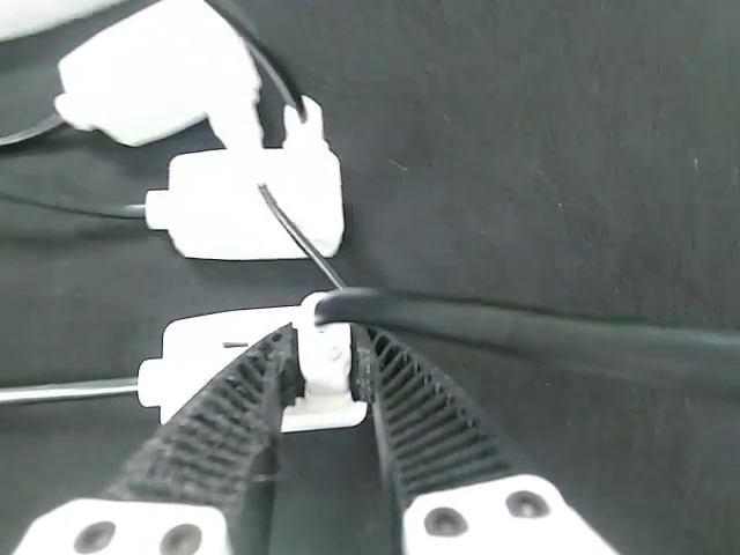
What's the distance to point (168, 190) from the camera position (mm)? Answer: Depth: 167 mm.
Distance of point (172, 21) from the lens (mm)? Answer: It's 143 mm away.
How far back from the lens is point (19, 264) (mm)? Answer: I'd say 156 mm.
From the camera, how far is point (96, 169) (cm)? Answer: Roughly 16.6 cm from the viewpoint.
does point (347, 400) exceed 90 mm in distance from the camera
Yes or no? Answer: Yes.
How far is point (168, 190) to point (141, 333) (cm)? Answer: Best guess: 4.6 cm.
